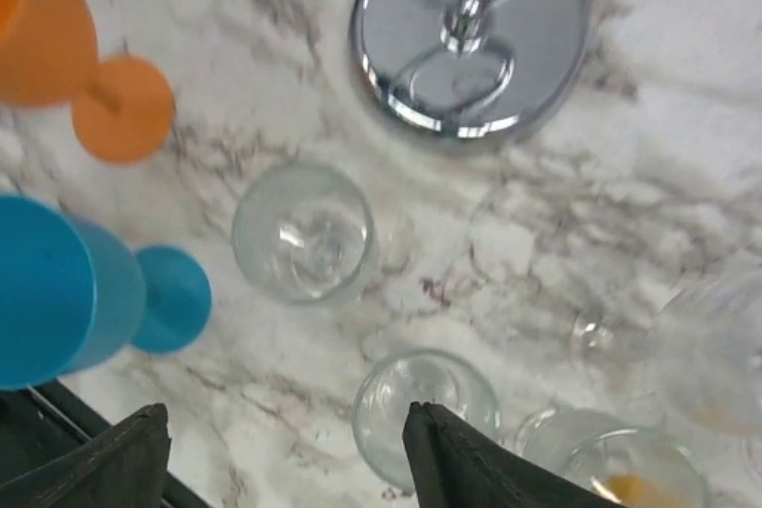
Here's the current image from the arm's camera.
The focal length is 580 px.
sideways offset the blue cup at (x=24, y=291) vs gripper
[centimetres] left by 13.8
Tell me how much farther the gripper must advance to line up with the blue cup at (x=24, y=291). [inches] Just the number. 4.9
